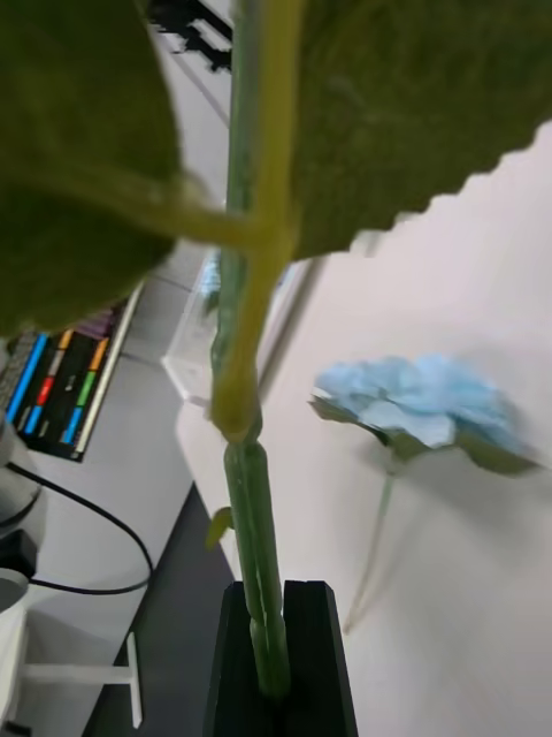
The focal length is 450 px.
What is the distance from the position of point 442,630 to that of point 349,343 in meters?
0.347

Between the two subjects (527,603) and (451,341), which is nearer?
(527,603)

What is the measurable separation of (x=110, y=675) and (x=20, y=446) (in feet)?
10.200

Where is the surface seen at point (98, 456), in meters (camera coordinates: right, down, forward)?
(-0.960, 0.483, 2.519)

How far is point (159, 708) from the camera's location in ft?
7.696

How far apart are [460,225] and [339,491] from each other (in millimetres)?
327

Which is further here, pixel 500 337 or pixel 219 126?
pixel 219 126

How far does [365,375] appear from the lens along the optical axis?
1.206 ft

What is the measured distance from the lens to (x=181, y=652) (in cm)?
233.2

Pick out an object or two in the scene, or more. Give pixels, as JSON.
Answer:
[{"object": "rose stem", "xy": [255, 541]}]

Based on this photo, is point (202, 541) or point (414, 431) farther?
point (202, 541)

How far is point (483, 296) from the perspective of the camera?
0.435m

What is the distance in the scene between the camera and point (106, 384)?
207.2 cm

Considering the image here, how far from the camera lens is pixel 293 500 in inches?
23.57

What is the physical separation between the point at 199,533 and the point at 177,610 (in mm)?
429

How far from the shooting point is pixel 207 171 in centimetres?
236.0

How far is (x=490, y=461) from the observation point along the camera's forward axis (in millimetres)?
354

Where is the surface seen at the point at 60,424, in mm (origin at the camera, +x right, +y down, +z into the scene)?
(-901, 233, 1934)
